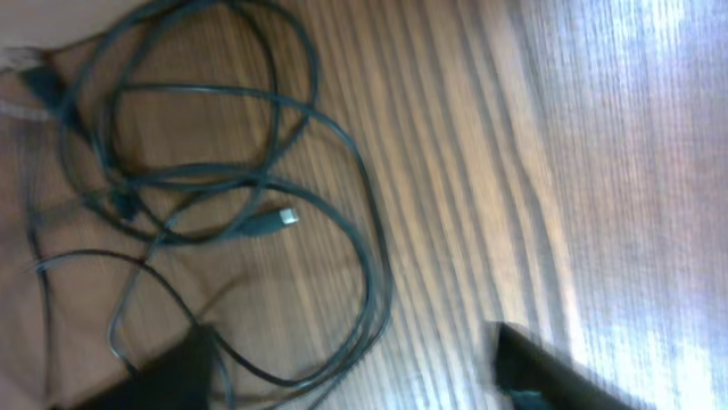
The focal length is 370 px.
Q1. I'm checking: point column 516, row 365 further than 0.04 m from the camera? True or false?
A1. true

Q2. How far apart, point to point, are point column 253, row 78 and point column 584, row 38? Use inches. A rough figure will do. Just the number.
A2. 7

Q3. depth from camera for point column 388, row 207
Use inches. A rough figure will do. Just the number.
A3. 8

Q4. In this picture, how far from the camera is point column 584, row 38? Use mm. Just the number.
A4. 174

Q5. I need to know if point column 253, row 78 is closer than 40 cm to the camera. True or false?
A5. true

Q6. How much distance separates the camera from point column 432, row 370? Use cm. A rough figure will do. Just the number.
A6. 21

